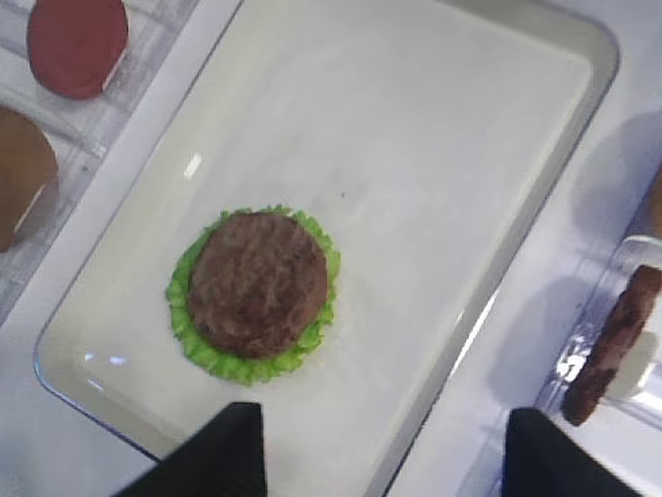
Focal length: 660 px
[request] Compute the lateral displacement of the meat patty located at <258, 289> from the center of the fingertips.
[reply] 80 millimetres left
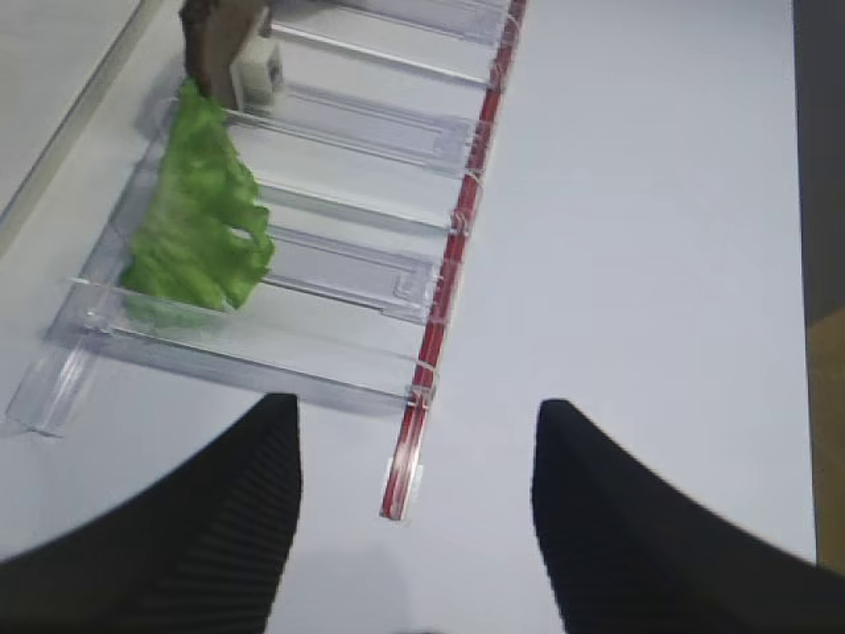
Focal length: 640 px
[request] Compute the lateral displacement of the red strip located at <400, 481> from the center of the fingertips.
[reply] 11 millimetres left
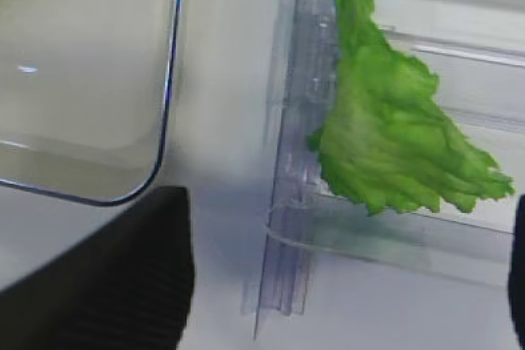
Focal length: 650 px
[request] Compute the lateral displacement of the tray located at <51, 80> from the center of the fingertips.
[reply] 145 millimetres left
